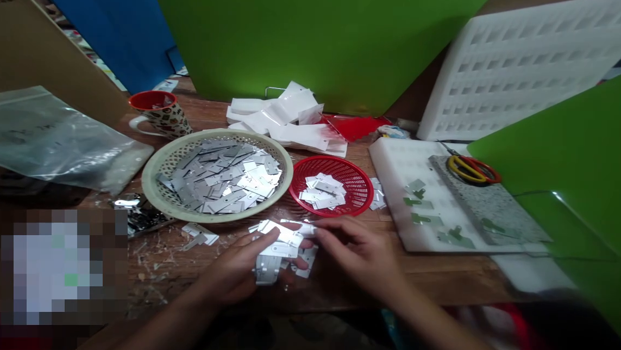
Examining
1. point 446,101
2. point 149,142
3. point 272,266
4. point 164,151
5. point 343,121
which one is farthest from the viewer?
point 343,121

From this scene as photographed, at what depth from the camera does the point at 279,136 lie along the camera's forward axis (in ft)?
1.305

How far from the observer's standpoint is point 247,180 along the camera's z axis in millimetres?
301

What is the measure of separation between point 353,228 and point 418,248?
0.201m

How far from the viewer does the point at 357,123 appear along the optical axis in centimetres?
57.6

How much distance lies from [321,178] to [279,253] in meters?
0.216

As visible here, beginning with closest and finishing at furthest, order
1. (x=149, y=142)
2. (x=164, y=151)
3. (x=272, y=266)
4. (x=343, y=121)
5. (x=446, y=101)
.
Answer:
(x=272, y=266)
(x=164, y=151)
(x=149, y=142)
(x=446, y=101)
(x=343, y=121)

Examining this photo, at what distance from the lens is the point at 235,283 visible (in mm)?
206

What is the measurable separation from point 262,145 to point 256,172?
8.4 centimetres

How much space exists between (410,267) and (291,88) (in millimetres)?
596

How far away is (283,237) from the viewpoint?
0.843ft

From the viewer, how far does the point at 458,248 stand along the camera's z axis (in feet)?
1.060

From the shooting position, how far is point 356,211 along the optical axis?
307 mm

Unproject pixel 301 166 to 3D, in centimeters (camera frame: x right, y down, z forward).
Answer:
(-2.1, -2.5, 37.1)

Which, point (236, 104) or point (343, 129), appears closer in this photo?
point (236, 104)

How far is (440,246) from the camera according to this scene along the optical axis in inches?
12.50

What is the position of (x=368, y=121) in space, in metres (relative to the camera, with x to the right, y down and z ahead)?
(0.199, -0.248, 0.597)

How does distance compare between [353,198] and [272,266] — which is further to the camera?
[353,198]

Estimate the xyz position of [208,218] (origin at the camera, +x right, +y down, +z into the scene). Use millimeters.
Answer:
(-142, 81, 232)

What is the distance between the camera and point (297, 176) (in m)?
0.377

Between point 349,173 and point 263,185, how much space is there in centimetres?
19.7

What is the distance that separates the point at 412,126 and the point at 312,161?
1.432 ft
